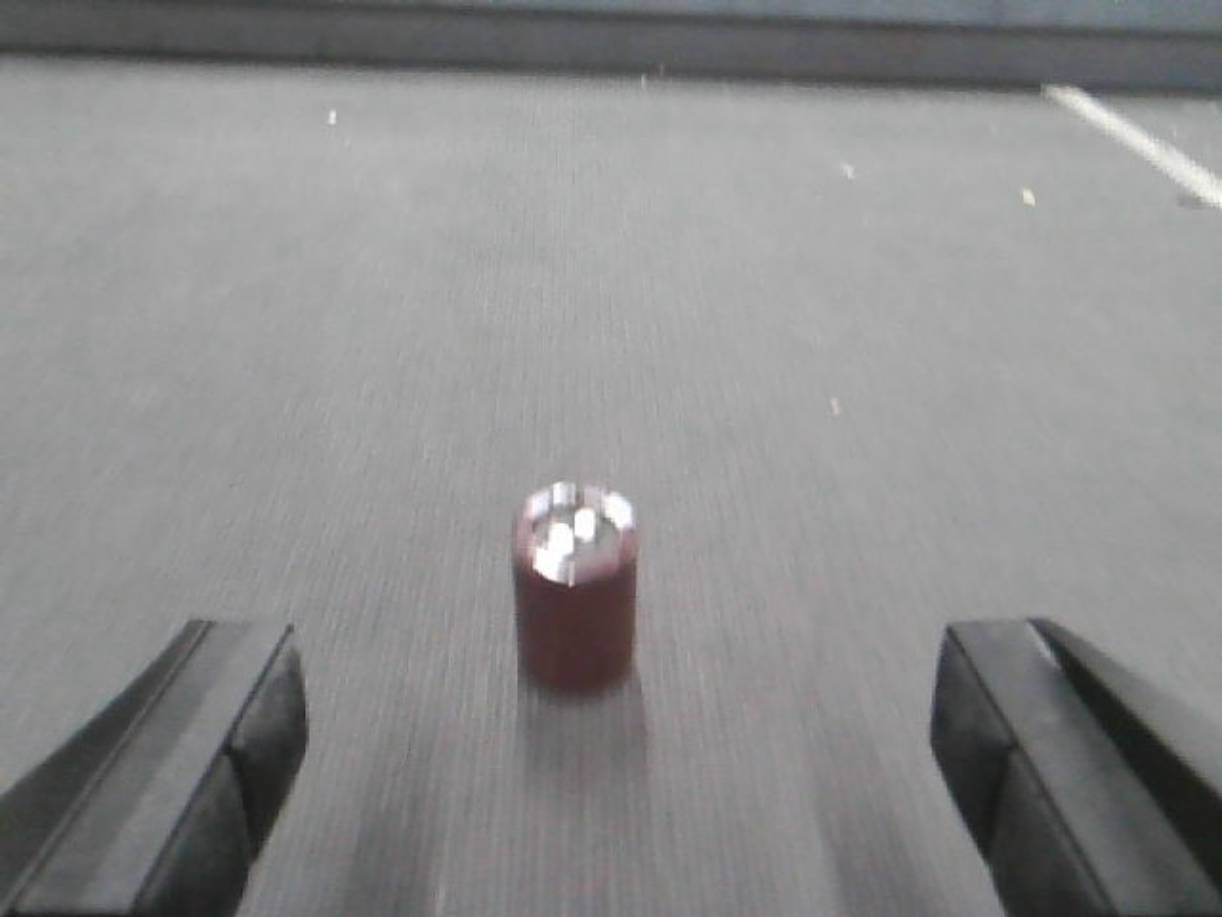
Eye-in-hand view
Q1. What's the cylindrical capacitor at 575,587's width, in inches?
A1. 1.1

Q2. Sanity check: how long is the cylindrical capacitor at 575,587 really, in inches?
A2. 2.1

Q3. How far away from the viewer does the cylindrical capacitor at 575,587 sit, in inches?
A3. 8.3

